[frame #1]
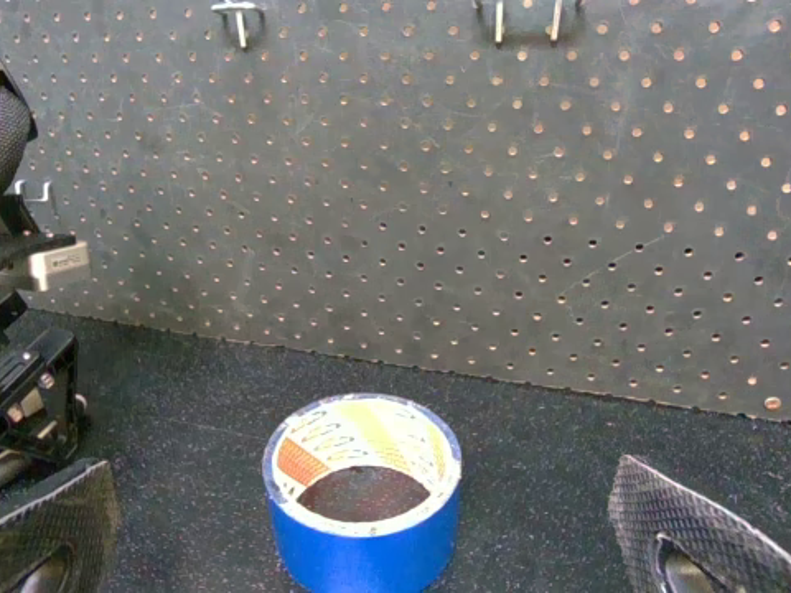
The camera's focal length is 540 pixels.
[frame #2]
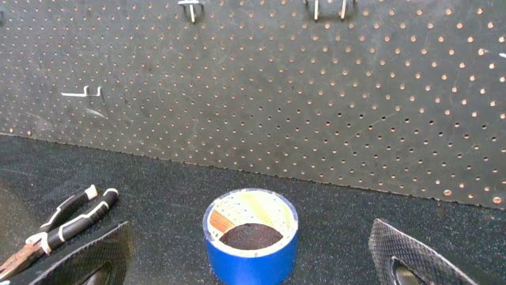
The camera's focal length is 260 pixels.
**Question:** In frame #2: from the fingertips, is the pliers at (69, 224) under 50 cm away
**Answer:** yes

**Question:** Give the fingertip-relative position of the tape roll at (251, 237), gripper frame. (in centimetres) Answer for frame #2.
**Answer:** 0 left, 16 down, 14 forward

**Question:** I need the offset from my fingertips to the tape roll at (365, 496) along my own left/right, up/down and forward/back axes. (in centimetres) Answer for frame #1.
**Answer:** 0 left, 16 down, 14 forward

